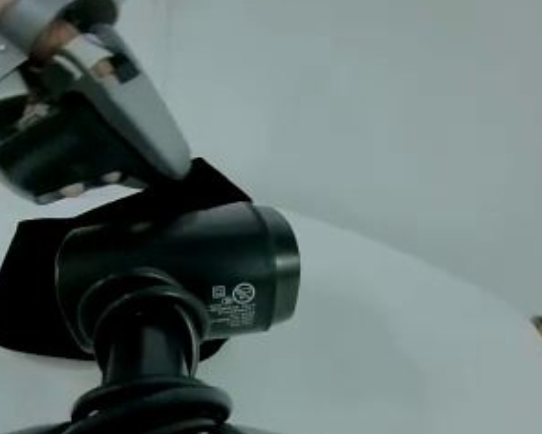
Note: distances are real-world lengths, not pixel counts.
Query: Please estimate how far the spot at pixel <361, 407> lies from the spot at pixel <180, 167>.
Result: 22.3 centimetres
Query: Please estimate how far the spot at pixel <33, 105> lies from the black hair dryer at <184, 271>.
Result: 12.9 centimetres
Query: Please estimate how far the spot at pixel <277, 193> lies from the spot at pixel <248, 354>.
Result: 48.6 centimetres
Query: Please estimate how far the spot at pixel <2, 94> lies from the spot at pixel <295, 321>.
Result: 29.0 centimetres
Query: How far away from the viewer does the black hair dryer at <184, 271> sit?
Result: 11.9 centimetres
Query: 30 centimetres — is the spot at pixel <248, 354> closer than that to the camera? (Y/N)
Result: Y
Query: Does the spot at pixel <277, 193> fall at a range of less than 100 centimetres from the camera? (Y/N)
Result: Y
